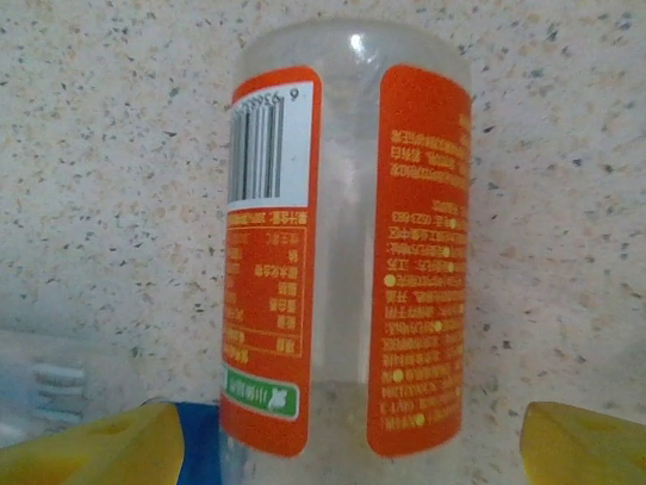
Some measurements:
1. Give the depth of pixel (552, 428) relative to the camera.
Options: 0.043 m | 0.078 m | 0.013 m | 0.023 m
0.078 m
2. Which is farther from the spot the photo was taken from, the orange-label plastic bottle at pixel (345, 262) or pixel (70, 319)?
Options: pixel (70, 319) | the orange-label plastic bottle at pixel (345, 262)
pixel (70, 319)
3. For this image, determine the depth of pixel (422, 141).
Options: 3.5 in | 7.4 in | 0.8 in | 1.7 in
3.5 in
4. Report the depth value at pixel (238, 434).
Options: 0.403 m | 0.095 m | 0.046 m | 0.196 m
0.095 m
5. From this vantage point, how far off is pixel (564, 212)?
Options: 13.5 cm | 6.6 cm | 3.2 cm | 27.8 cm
13.5 cm
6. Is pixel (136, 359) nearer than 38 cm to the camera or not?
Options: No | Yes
Yes
